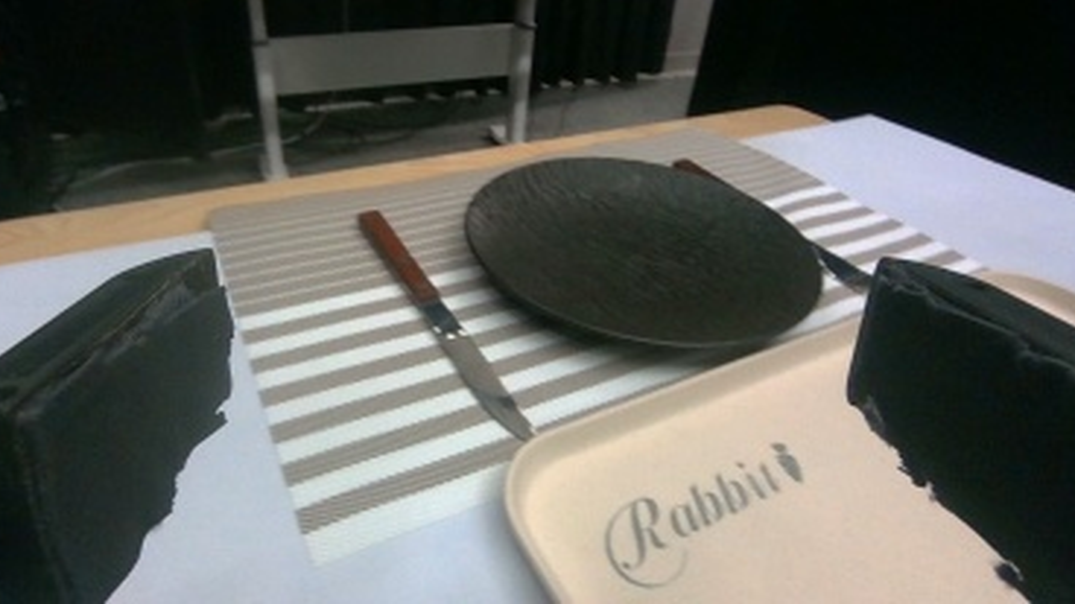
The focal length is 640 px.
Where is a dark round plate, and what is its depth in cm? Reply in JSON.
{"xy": [644, 249], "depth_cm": 38.7}
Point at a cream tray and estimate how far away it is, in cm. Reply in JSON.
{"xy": [737, 517], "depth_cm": 23.9}
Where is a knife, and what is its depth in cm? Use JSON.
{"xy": [445, 322], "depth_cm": 32.5}
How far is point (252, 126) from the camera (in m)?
2.075
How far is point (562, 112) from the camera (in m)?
2.361
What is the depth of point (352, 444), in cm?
26.2
